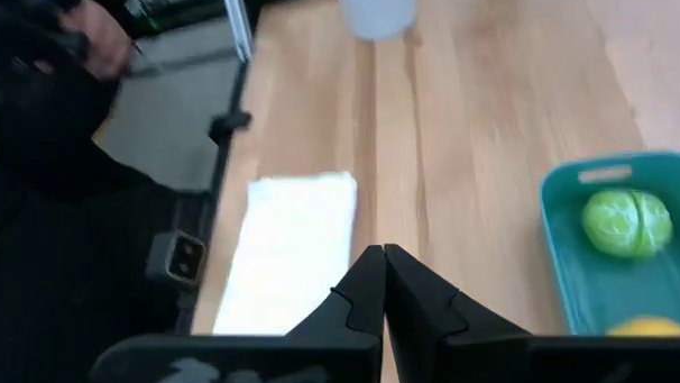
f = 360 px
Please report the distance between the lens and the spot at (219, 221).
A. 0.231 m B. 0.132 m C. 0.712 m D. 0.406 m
D.
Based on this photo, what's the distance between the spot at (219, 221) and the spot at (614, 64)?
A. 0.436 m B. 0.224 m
A.
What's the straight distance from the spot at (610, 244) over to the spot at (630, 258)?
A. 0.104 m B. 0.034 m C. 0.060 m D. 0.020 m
B.
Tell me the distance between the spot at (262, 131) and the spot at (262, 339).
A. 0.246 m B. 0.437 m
B.
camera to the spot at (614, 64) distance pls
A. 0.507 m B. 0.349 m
B.
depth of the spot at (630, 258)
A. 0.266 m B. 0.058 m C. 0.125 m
A.
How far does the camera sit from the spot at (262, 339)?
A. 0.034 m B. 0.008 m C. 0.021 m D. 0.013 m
A.
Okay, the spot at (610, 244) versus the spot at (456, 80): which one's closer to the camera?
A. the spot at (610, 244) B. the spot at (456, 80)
A.
